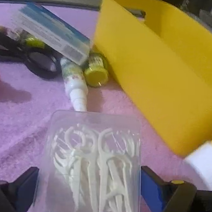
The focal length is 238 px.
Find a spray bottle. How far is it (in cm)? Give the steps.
Location: (74, 83)
Opposite edges: (64, 86), (86, 82)
Size in pixels = √((86 - 64)² + (86 - 82)²) = 22 px
Real size ≈ 2.9 cm
Distance = focal length · real size / size in pixels = 238 · 2.9 / 22 = 31.4 cm
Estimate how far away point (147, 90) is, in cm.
31.9
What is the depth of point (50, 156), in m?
0.14
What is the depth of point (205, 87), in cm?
23.7
